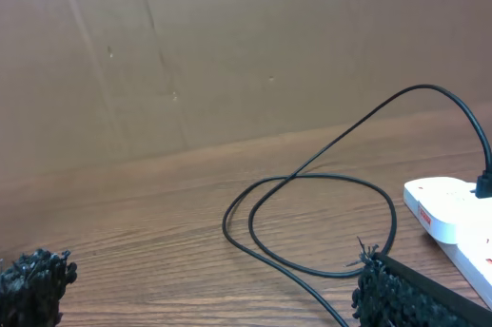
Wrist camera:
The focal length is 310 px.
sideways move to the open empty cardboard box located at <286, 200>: not in view
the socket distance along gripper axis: 5.8 inches
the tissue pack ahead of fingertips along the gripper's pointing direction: tissue pack not found
